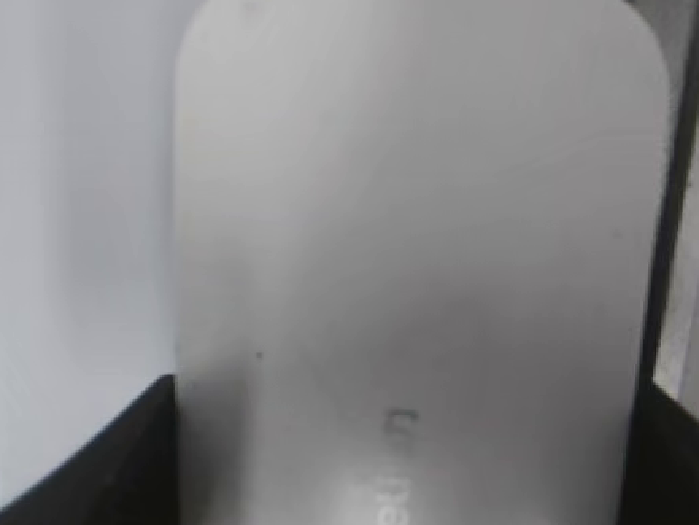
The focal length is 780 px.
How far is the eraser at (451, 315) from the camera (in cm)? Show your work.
Physical size ≈ 6.0 cm
Edge pixels: (178, 315), (642, 315)
Size in the image = 642 - 178 = 464 px
Distance from the camera = focal length × physical size / size in the image = 780 × 6.0 / 464 = 10.1 cm
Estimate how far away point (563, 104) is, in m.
0.096
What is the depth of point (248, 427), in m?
0.103
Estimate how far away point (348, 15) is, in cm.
9.5
